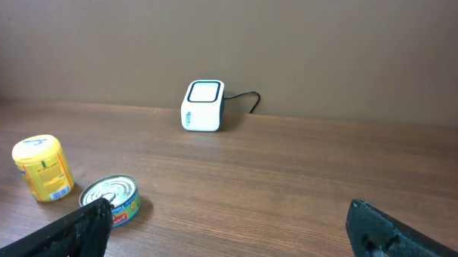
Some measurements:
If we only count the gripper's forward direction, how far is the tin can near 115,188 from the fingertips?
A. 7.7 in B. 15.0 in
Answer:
A. 7.7 in
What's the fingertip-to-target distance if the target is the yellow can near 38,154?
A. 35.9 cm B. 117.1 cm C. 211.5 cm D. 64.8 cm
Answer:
A. 35.9 cm
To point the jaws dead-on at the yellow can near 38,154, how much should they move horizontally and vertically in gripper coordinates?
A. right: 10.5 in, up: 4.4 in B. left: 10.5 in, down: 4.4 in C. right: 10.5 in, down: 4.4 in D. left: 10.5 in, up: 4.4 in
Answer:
B. left: 10.5 in, down: 4.4 in
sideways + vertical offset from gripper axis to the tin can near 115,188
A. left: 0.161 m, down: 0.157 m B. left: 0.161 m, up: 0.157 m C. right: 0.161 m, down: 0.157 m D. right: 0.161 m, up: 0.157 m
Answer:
A. left: 0.161 m, down: 0.157 m
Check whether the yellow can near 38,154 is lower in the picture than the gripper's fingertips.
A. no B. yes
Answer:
A. no
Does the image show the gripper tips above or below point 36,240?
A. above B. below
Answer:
A. above
